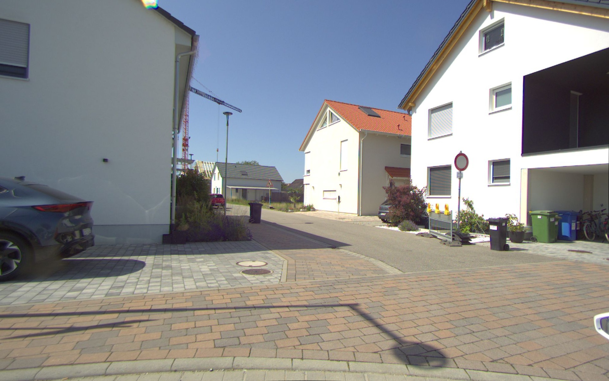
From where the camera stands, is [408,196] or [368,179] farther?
[368,179]

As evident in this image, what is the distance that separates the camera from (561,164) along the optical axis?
10887 millimetres

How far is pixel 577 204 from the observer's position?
13.3m

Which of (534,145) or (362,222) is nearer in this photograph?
(534,145)

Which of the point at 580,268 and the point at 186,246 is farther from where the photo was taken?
the point at 186,246

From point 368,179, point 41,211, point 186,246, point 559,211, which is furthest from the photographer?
point 368,179

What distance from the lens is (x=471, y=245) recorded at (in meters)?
9.53

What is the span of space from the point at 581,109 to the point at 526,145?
4.08 metres

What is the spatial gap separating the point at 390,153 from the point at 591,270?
1755 cm

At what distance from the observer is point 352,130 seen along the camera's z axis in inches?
885

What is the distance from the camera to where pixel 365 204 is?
22.2 meters

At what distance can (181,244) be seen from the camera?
335 inches

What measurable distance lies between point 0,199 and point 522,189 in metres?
14.4

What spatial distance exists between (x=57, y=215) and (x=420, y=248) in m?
8.32

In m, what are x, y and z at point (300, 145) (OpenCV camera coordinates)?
(-0.63, -4.46, 30.65)

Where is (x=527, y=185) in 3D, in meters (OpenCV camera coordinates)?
(8.47, -0.26, 11.97)

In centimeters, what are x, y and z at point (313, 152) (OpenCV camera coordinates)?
(63, -349, 2832)

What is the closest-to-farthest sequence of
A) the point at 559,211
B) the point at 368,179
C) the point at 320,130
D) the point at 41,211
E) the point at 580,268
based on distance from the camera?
the point at 41,211, the point at 580,268, the point at 559,211, the point at 368,179, the point at 320,130

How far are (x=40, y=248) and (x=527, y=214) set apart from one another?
47.0 ft

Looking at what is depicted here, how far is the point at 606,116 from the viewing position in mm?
12700

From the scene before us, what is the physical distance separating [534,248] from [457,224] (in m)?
4.29

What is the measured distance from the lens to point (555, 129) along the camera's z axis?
12646 mm

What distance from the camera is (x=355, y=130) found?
22027 mm
